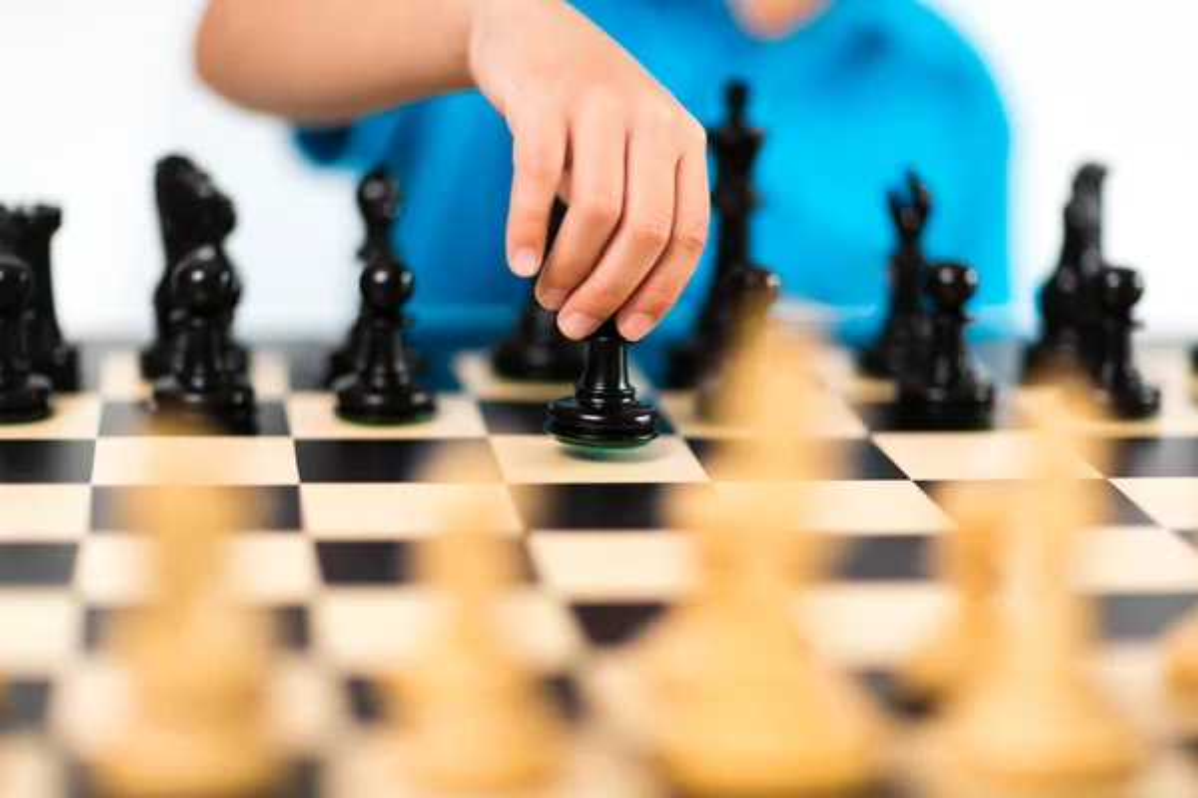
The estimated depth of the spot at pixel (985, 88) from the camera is 1.170 m.
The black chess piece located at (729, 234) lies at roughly 0.843 m from the camera.
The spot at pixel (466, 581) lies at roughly 0.549 m from the camera.
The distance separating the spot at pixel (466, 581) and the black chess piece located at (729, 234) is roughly 0.314 m.
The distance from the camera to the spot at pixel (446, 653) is 0.542 m.
